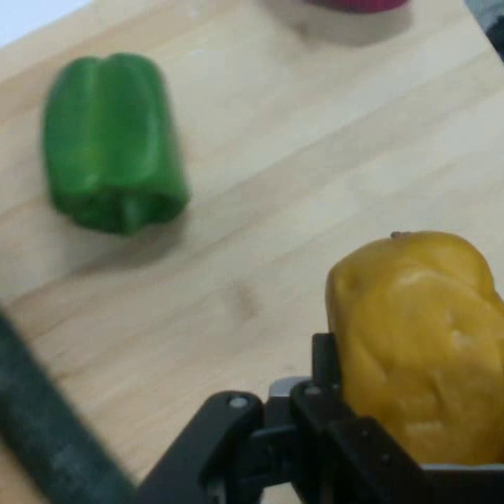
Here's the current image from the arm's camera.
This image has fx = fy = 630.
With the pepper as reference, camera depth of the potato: closer.
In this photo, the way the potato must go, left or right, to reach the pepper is left.
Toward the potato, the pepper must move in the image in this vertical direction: down.
